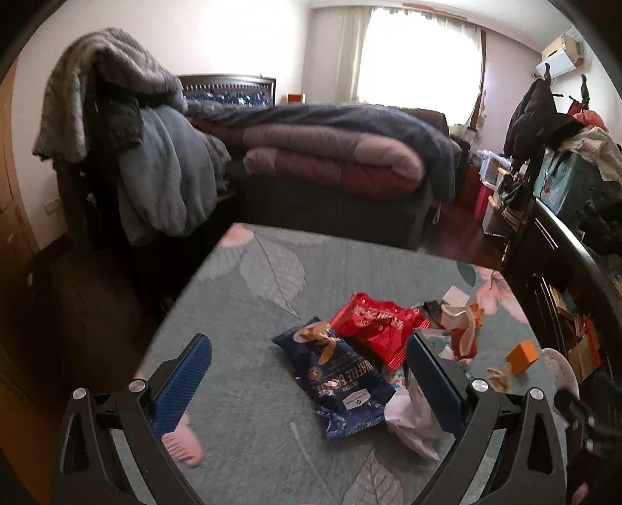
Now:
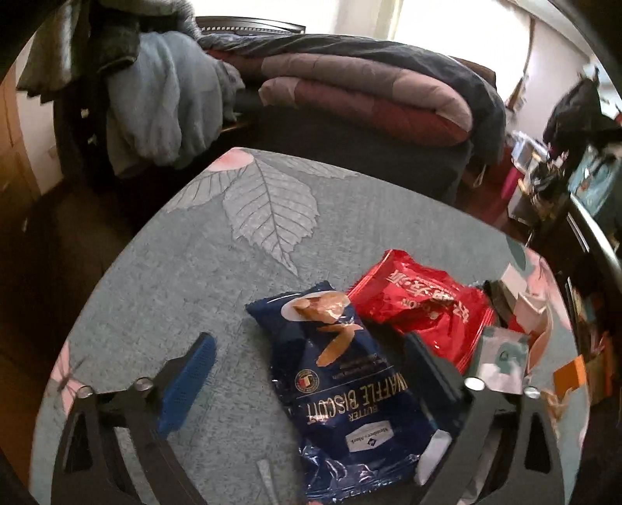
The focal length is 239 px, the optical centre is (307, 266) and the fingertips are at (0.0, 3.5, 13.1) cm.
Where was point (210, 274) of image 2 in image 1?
[242, 321]
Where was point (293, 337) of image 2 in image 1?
[302, 351]
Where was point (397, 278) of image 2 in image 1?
[357, 310]
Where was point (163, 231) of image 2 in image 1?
[201, 295]
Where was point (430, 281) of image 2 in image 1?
[378, 308]
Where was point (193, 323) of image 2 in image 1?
[238, 351]
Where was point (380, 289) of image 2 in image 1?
[348, 317]
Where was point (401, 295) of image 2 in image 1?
[360, 319]
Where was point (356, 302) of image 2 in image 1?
[335, 327]
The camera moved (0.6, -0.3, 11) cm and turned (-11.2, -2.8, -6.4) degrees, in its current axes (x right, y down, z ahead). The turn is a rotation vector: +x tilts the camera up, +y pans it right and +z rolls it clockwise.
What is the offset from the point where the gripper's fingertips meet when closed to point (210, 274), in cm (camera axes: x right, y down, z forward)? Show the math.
In image 1: (242, 321)
Lens distortion: small
Without the rotation = (242, 321) rotated by (11.2, 2.8, 6.4) degrees = (253, 266)
Shift in x = 253 - 210 = 43 px
Pixels from centre = 253 - 307 = -54 px
Depth = (focal length * move right - pixels from centre * move ahead) / shift = (239 * 0.6 - (-54) * 11) / 43 = (143.4 - (-594)) / 43 = 737.4 / 43 = 17.1 cm
Right of the camera ≈ -7.3 cm
Down from the camera ≈ 0.6 cm
From the fingertips = (right, down, depth) - fingertips = (-7.3, 0.6, 17.1) - (0.0, 3.5, 13.1) = (-7.3, -2.9, 4.0) cm
Between the fingers? no
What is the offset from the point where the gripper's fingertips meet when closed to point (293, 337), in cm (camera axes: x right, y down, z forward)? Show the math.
In image 1: (302, 351)
Lens distortion: too large to triangulate
Depth by eye ≈ 12.3 cm
Right of the camera ≈ -0.8 cm
Down from the camera ≈ 3.8 cm
From the fingertips = (right, down, depth) - fingertips = (-0.8, 3.8, 12.3) - (0.0, 3.5, 13.1) = (-0.8, 0.3, -0.8) cm
Between the fingers? yes
